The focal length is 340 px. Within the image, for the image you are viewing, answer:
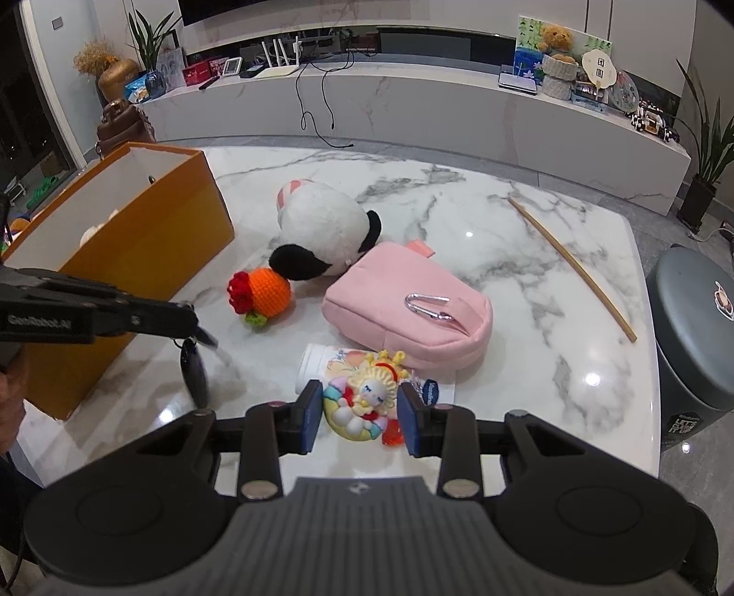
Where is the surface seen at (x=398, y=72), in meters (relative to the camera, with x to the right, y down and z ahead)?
(0.138, -0.933, 1.113)

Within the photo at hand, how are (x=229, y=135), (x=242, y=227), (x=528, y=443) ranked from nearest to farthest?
(x=528, y=443) < (x=242, y=227) < (x=229, y=135)

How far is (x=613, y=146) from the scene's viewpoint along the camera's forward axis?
0.910m

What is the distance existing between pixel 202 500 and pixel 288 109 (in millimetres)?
1612

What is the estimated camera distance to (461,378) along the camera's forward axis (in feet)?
0.835

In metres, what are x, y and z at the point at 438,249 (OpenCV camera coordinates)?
(0.076, -0.061, 0.341)

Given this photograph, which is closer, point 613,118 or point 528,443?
point 528,443

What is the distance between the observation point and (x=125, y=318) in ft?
0.492

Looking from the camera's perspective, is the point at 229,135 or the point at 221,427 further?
the point at 229,135

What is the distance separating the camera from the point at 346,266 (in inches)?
12.05

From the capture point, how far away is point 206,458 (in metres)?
0.071

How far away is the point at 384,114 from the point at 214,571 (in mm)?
1444

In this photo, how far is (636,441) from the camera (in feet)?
0.653

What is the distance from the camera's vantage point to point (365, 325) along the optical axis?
0.246 metres

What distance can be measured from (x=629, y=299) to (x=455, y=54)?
4.569 feet

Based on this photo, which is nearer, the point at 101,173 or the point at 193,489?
the point at 193,489

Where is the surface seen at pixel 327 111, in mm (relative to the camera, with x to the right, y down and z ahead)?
(-153, -842, 1287)

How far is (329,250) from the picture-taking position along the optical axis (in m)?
0.284

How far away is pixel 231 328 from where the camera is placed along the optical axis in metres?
0.300

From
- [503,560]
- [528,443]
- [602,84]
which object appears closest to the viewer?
[503,560]

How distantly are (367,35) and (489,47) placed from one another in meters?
0.540

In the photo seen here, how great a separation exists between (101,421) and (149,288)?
143mm

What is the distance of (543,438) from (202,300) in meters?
0.328
